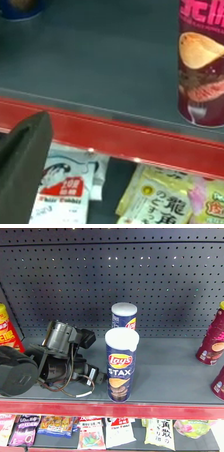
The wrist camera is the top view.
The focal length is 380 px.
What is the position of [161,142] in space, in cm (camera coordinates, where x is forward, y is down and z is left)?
(37.8, 3.1, -4.9)

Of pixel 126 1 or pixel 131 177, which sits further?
pixel 131 177

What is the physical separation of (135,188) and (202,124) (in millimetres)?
454

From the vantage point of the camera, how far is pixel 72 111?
41.1 centimetres

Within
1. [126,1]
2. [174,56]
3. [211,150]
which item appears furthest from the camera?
[126,1]

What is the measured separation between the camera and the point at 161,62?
0.45 m

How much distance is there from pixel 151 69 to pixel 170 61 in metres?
0.03

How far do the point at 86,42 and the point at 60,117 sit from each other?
13.2 cm

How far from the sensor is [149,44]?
0.48 m

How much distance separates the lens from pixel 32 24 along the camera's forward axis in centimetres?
54.3

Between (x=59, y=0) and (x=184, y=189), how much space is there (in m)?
0.44

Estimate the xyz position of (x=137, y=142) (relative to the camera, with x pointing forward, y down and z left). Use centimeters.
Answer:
(38.8, 3.2, -2.7)

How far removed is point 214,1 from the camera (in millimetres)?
277

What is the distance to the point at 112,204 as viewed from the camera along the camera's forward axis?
2.602ft

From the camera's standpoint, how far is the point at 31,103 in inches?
16.82

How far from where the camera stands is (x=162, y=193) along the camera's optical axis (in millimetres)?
769

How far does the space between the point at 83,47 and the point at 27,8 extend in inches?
4.35

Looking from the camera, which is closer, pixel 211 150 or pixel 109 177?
pixel 211 150

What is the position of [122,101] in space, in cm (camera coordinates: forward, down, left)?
(40.8, -1.1, -1.2)

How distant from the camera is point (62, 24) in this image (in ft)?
1.76

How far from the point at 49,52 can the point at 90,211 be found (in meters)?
0.41

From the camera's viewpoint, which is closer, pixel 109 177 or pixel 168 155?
pixel 168 155

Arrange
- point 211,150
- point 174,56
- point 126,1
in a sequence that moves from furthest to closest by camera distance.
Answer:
point 126,1 > point 174,56 > point 211,150
